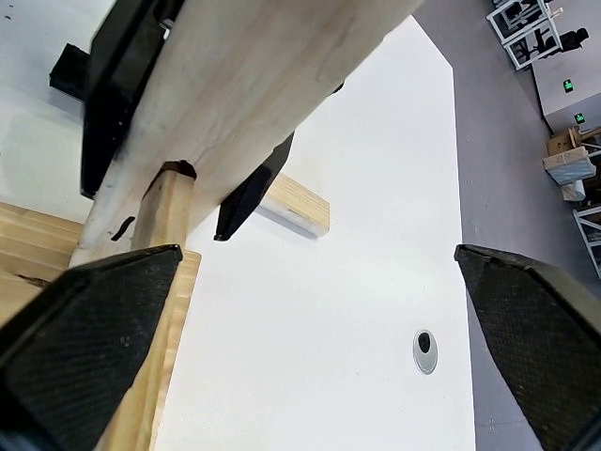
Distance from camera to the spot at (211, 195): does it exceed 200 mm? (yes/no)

No.

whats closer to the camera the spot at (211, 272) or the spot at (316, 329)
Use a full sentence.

In the comparison between the spot at (211, 272) and the spot at (316, 329), the closer to the camera is the spot at (211, 272).

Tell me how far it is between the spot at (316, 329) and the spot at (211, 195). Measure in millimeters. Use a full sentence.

As the crow flies, the spot at (316, 329) to the spot at (211, 195) is 187 mm.

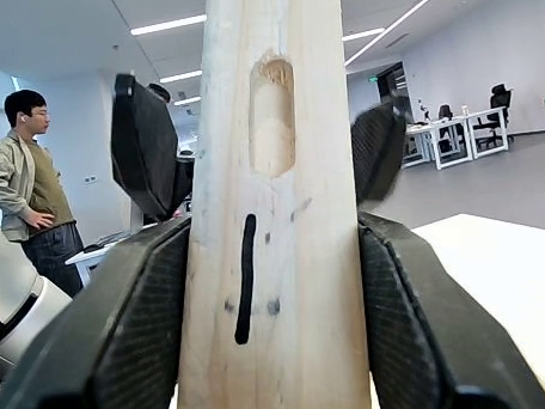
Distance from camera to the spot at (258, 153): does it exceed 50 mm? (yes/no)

Yes.

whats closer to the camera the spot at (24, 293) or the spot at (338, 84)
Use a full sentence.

In the comparison between the spot at (24, 293) and the spot at (338, 84), the closer to the camera is the spot at (338, 84).

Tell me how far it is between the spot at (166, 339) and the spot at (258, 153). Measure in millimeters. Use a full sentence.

As the crow flies, the spot at (166, 339) to the spot at (258, 153) is 47 mm.

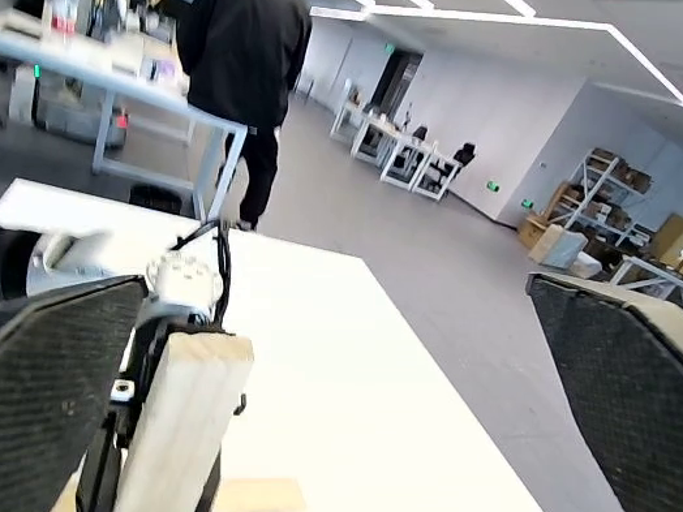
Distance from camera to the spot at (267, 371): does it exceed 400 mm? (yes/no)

Yes.

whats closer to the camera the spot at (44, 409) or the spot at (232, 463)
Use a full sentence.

In the comparison between the spot at (44, 409) and the spot at (232, 463), the closer to the camera is the spot at (44, 409).

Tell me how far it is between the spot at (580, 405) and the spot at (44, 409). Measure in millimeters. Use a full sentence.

As the crow flies, the spot at (580, 405) to the spot at (44, 409) is 95 mm.

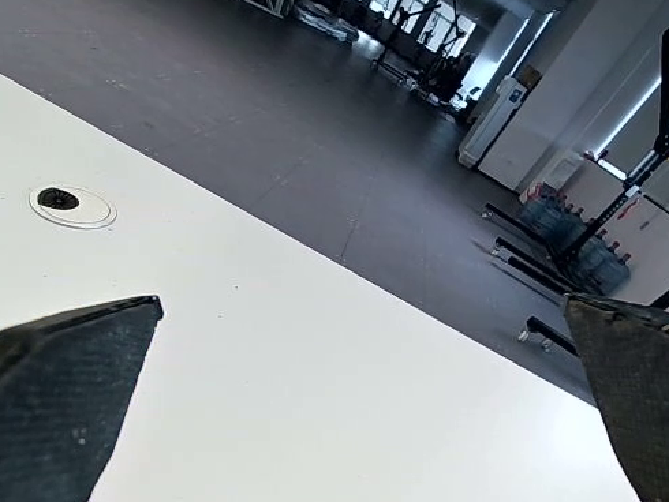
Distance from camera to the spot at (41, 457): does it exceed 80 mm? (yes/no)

No.

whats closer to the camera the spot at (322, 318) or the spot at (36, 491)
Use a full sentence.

In the comparison between the spot at (322, 318) and the spot at (36, 491), the closer to the camera is the spot at (36, 491).

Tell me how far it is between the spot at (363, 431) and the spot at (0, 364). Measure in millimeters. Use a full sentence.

As the crow flies, the spot at (363, 431) to the spot at (0, 364) is 291 mm.

